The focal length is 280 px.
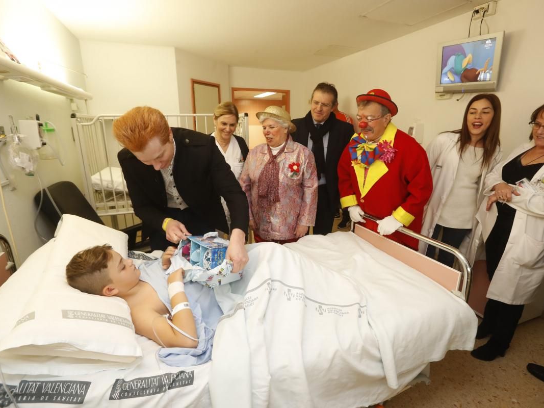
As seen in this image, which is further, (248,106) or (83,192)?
(248,106)

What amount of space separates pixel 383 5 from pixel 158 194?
2.80 metres

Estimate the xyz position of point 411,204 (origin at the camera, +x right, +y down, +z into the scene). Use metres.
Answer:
(0.90, 0.00, 1.81)

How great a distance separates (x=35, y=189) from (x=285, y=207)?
1.81m

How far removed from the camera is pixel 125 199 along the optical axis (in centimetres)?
310

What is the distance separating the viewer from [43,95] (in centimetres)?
246

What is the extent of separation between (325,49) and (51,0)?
336cm

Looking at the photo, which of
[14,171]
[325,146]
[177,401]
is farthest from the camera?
[325,146]

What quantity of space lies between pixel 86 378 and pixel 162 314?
409mm

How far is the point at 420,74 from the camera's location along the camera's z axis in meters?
3.44

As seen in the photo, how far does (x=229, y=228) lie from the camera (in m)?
2.20

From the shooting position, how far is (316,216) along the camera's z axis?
2600 millimetres

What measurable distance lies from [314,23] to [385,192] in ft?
7.98

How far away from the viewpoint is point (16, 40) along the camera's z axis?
2033 millimetres

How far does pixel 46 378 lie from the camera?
954 mm

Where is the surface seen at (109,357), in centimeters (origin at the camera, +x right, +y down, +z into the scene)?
(-57, 54, 100)

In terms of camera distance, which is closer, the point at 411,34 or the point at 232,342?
the point at 232,342

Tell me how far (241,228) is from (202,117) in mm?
4027

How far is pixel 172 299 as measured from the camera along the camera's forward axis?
1271mm

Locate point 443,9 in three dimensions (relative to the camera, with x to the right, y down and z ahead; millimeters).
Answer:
(1735, -1963, 2827)

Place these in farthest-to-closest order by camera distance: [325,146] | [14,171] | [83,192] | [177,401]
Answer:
[83,192]
[325,146]
[14,171]
[177,401]

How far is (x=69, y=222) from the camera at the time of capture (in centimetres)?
170

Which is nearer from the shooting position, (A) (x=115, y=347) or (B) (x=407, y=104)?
(A) (x=115, y=347)
